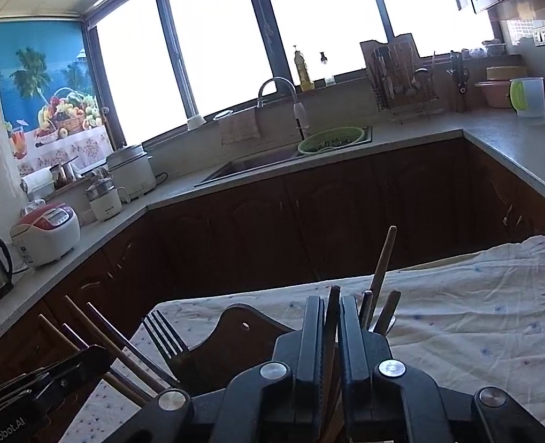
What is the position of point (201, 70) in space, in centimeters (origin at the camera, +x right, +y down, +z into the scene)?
(-48.7, -96.0, 193.7)

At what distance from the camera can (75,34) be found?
1839 mm

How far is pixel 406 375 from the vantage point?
66 mm

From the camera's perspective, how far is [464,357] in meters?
0.287

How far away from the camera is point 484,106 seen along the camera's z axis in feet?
4.120

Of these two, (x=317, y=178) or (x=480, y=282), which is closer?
(x=480, y=282)

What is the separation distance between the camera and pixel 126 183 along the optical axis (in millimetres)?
1745

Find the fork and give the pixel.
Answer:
[164, 338]

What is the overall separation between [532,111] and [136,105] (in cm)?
232.2

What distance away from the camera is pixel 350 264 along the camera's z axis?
4.409 ft

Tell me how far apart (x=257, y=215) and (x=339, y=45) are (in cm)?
108.2

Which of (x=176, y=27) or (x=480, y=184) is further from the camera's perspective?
(x=176, y=27)

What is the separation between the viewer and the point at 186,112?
205.0 centimetres

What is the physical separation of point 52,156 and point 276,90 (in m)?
1.427

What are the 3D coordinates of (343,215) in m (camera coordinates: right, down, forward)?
(0.277, -0.022, 1.268)

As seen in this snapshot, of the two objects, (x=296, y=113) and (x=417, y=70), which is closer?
(x=417, y=70)

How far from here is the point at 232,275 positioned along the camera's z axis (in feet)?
5.043

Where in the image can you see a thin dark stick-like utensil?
[333, 308]

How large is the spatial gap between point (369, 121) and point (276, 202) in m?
0.682
